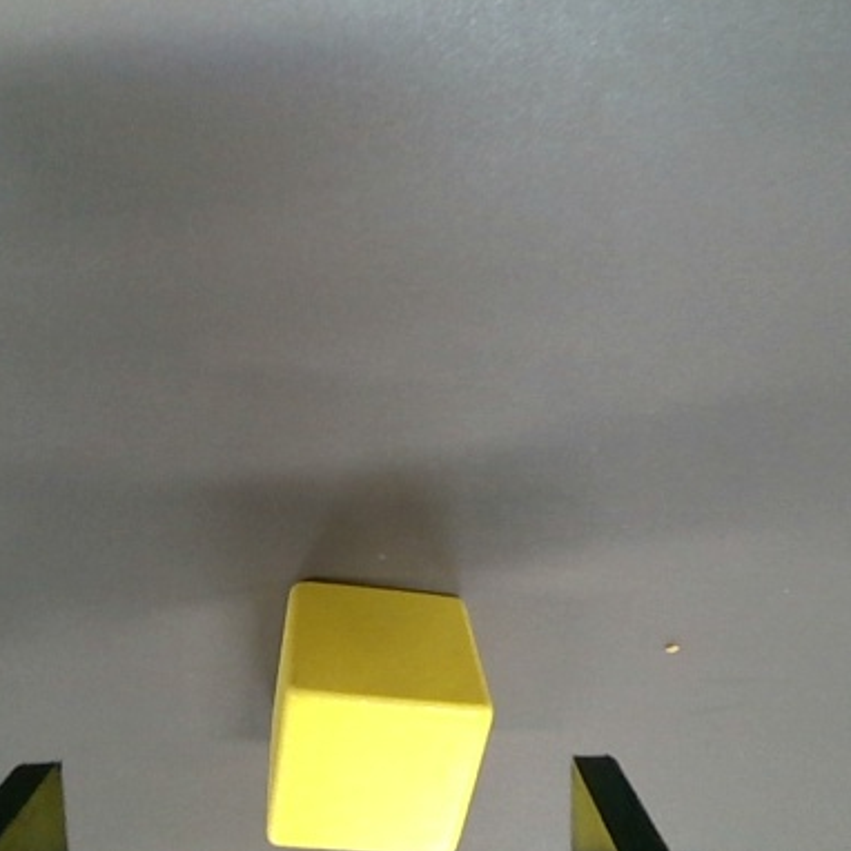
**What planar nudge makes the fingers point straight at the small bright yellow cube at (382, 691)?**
Right: 13 millimetres / up: 0 millimetres.

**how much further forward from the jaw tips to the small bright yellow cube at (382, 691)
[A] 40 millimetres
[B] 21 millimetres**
[A]

